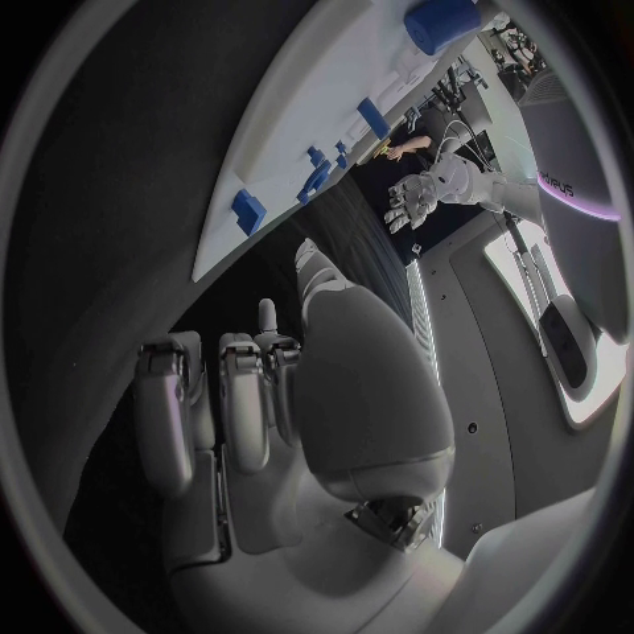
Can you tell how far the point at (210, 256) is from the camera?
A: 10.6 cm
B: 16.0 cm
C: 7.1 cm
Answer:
B
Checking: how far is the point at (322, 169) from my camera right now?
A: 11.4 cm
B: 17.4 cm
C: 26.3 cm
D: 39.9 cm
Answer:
C
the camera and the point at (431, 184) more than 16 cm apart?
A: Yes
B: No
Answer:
A
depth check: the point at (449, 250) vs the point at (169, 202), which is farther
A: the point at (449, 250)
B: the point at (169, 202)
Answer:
A
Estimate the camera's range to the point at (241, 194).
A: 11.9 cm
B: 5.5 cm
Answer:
A
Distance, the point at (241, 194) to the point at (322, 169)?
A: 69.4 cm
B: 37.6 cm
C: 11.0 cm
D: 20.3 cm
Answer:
D
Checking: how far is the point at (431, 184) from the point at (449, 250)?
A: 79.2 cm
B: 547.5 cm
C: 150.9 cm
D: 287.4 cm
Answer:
D
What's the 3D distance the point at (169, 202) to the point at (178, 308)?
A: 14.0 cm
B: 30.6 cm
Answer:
A
